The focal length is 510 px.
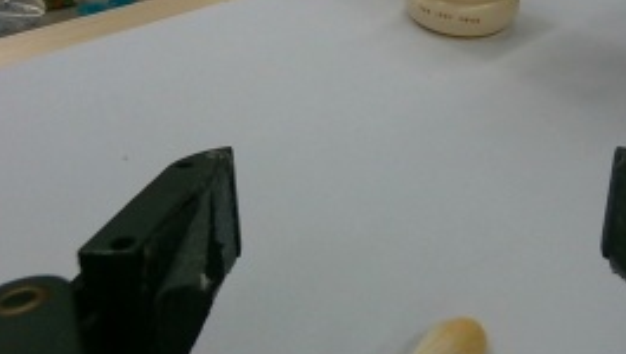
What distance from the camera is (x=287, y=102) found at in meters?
0.36

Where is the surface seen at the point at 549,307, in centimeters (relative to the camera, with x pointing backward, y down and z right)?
(-23.3, 6.2, 11.1)

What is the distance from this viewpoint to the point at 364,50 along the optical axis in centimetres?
41.5

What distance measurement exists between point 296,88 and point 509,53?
180 mm

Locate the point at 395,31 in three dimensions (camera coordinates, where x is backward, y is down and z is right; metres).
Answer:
(-0.439, -0.128, 0.073)

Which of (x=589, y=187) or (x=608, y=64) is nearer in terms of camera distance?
(x=589, y=187)

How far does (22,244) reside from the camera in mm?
280

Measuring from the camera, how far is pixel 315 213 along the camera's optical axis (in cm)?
28.6

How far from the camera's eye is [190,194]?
0.271 ft

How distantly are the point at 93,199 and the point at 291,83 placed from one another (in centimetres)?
15.6

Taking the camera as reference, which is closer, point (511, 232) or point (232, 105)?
point (511, 232)

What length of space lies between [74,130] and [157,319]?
1.023 feet

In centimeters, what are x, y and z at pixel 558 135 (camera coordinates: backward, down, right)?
(-32.4, -2.7, 16.4)

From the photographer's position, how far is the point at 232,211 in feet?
0.32

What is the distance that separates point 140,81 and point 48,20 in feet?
6.41

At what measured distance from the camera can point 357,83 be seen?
380 millimetres

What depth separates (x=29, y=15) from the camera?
6.880ft

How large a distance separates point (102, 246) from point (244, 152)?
0.849 feet

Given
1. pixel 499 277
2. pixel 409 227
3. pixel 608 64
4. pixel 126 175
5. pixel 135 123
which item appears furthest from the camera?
pixel 608 64

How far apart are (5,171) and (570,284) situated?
31.9 cm

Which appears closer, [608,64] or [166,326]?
[166,326]

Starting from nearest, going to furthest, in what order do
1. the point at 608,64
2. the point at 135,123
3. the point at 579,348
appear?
1. the point at 579,348
2. the point at 135,123
3. the point at 608,64

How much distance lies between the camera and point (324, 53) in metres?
0.41
